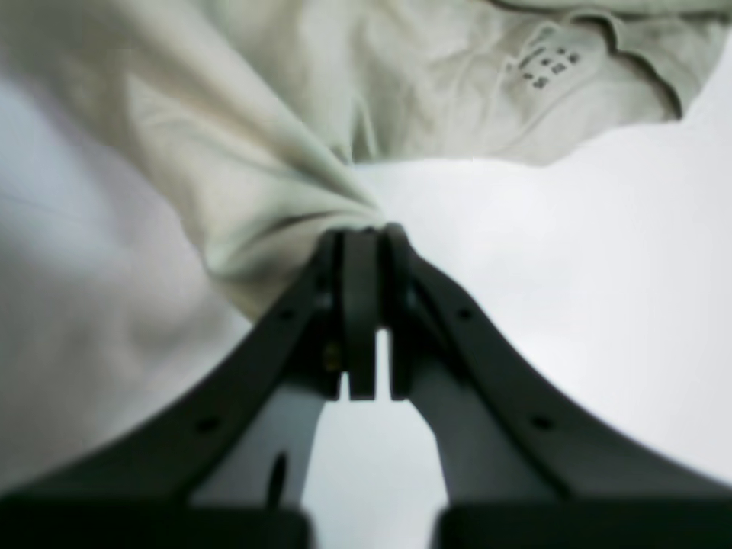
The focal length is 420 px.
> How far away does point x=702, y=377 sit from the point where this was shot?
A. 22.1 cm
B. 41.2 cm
A
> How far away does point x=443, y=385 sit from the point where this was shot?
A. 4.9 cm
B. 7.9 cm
B
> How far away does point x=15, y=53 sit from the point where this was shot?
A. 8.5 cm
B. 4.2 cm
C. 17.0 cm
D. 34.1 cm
C
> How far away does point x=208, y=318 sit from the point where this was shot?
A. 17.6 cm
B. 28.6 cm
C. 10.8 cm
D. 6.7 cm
A
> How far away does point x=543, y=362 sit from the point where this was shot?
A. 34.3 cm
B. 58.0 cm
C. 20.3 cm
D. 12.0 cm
C
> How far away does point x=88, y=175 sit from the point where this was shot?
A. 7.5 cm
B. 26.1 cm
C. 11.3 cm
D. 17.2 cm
D
